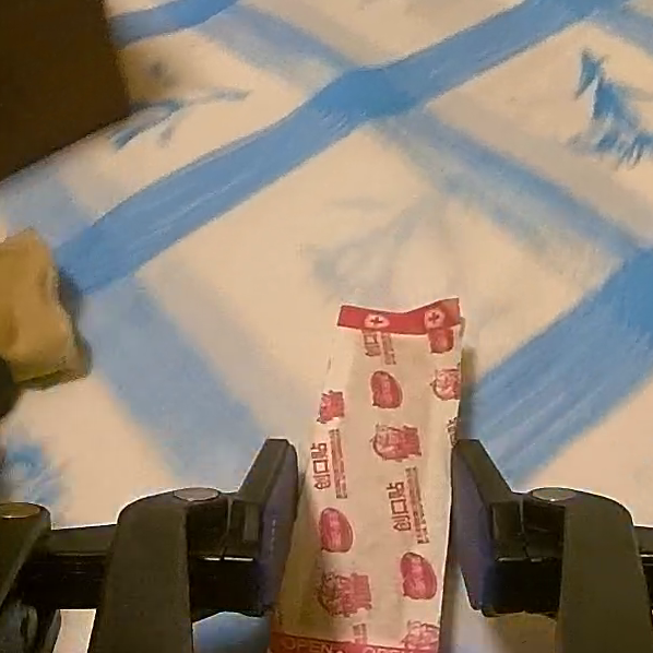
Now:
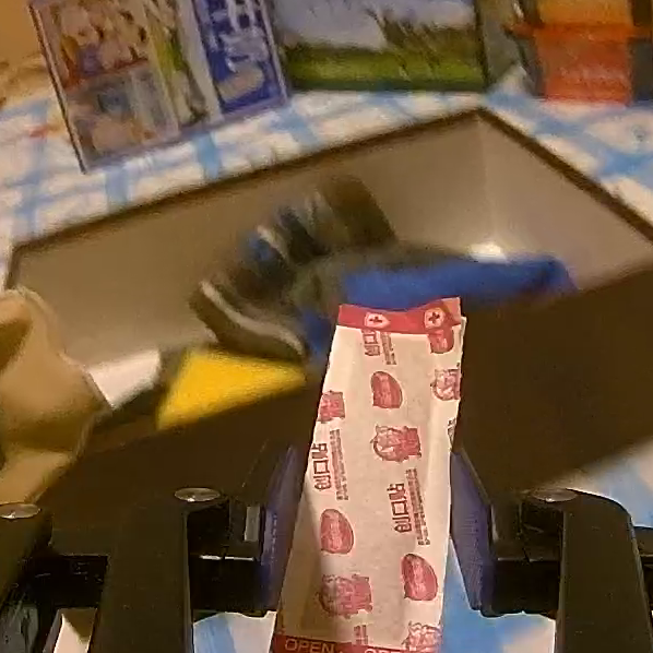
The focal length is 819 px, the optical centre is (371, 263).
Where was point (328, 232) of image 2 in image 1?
out of view
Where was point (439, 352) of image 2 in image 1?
moved
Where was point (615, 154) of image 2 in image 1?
out of view
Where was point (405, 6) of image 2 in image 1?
out of view
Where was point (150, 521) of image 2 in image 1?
on the gripper
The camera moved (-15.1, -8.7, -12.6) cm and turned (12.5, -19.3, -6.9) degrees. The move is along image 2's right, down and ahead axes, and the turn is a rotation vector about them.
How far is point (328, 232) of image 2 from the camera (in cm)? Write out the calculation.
Match in image 1: out of view, so can't triangulate
Depth ≈ 55.0 cm
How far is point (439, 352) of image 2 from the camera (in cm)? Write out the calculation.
Match in image 1: it moved, so can't triangulate
Depth ≈ 16.0 cm
